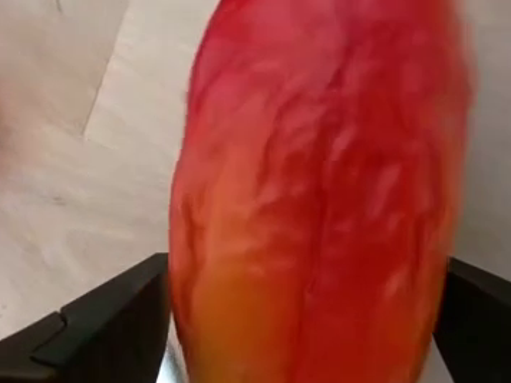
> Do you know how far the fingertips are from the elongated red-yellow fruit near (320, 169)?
1.9 in
